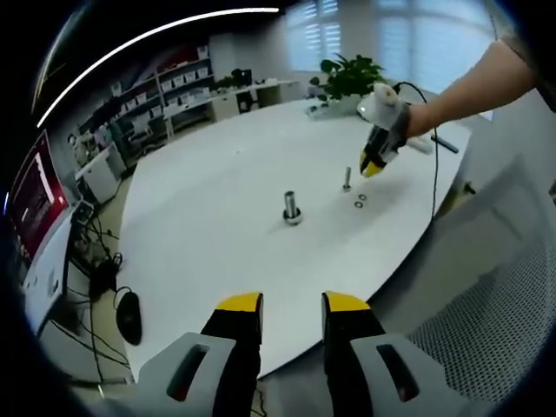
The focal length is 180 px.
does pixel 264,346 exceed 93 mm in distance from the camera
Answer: yes
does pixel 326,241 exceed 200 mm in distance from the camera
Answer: yes
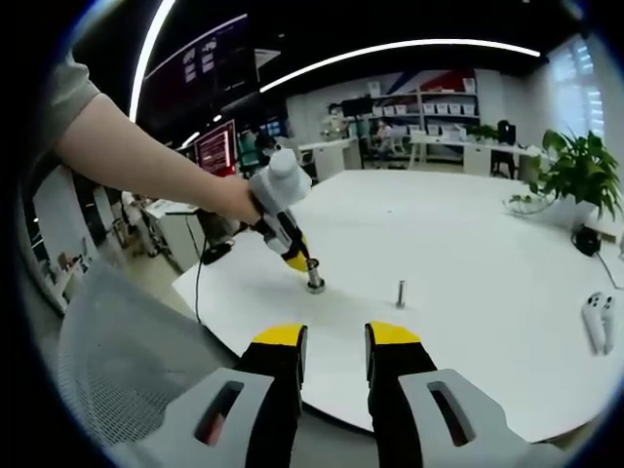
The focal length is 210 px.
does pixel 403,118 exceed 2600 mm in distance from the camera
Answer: yes
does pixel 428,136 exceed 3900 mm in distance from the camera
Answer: no
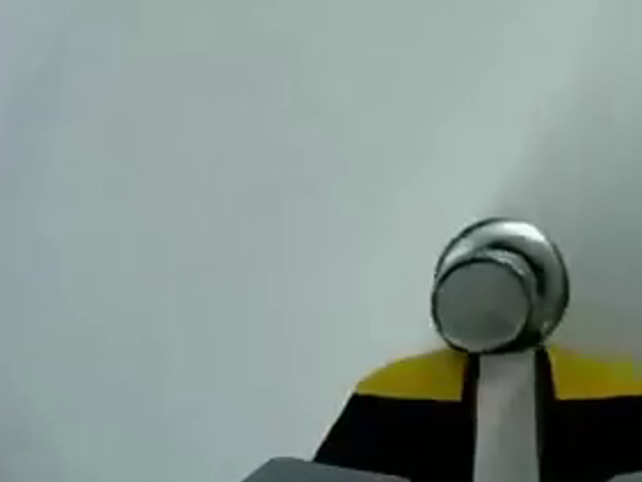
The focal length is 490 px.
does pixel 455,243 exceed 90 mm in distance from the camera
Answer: yes
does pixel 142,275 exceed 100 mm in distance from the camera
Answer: yes
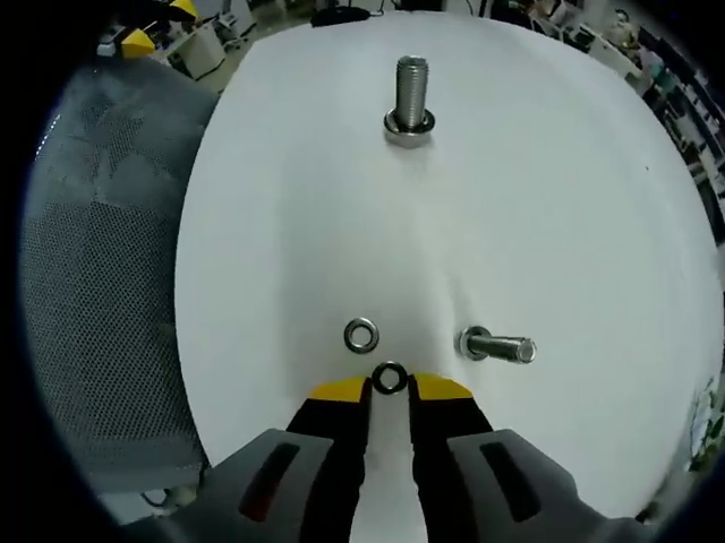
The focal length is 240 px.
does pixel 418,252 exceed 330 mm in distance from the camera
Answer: no
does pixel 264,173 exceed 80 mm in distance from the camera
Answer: yes
